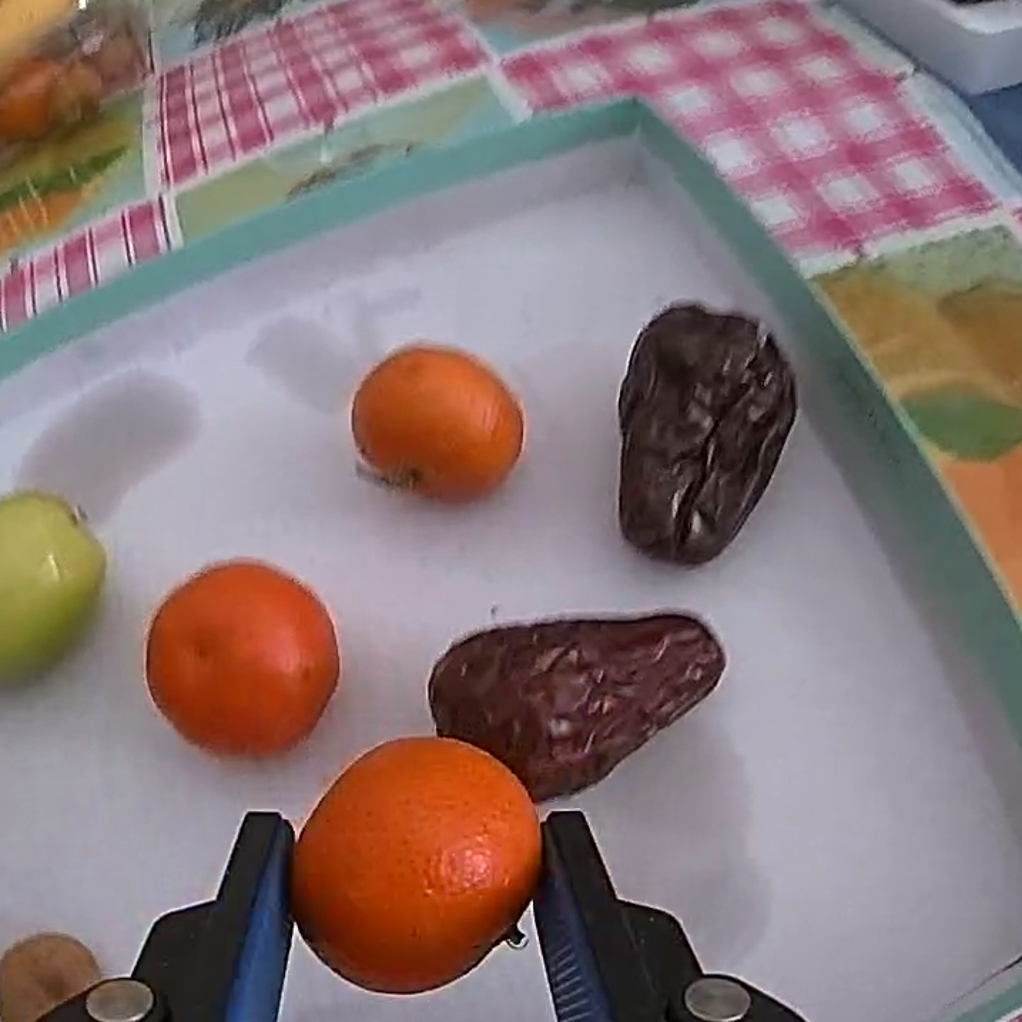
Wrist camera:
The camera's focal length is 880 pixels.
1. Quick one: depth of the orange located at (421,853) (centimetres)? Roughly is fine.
10cm
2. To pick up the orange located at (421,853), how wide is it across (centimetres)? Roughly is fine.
3cm
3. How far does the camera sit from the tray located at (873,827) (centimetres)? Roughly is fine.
15cm
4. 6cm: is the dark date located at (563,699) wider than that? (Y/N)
N
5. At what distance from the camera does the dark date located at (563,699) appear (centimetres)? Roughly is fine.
14cm
